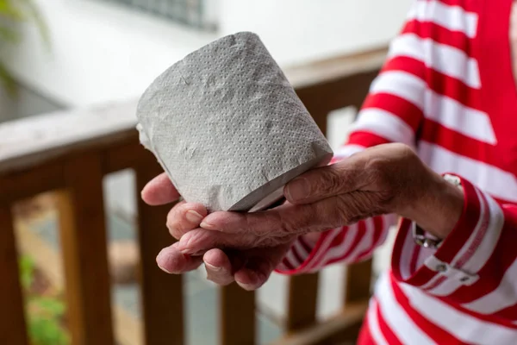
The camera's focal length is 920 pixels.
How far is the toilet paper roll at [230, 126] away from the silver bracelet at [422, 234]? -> Roughly 0.179 meters
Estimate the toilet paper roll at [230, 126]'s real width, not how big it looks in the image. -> Roughly 0.105 meters
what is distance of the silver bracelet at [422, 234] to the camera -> Roughly 0.669 meters
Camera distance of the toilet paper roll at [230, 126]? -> Roughly 0.582 meters
